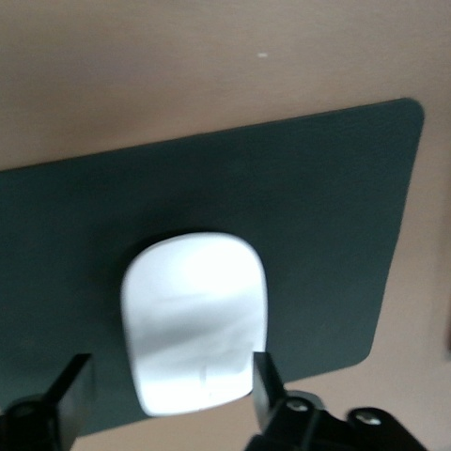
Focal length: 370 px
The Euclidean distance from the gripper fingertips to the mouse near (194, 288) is 4.4 centimeters.
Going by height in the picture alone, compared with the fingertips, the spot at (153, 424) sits lower.
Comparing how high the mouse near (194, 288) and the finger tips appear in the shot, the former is higher.
